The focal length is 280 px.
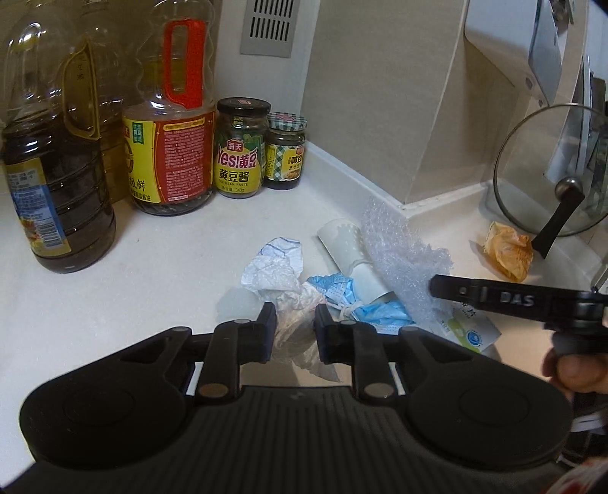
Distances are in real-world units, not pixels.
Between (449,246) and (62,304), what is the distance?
0.480 metres

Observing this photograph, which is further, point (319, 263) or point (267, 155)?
point (267, 155)

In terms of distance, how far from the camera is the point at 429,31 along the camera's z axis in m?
0.209

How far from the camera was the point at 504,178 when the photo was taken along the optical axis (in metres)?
0.552

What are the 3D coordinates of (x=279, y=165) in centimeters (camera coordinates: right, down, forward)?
(-2.5, -10.4, 38.2)

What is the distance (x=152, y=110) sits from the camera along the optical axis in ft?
0.778

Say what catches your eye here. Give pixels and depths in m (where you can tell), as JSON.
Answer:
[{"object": "glass pot lid", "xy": [550, 178]}, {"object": "crumpled clear plastic wrapper", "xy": [292, 323]}, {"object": "smaller checked-lid jar", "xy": [285, 150], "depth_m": 0.368}]

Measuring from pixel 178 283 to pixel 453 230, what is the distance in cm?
40.0

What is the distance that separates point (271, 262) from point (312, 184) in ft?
0.885

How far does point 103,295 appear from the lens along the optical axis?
0.710 ft

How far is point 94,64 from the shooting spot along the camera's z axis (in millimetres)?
165

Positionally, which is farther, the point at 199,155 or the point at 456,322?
the point at 199,155

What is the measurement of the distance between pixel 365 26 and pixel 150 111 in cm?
27.2

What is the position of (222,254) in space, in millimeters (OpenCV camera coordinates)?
(-78, 13, 289)

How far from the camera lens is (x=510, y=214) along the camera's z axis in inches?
19.12

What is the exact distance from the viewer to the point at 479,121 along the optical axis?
30.3 cm

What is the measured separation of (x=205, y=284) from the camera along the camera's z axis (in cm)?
25.3

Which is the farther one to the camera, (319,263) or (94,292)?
(319,263)
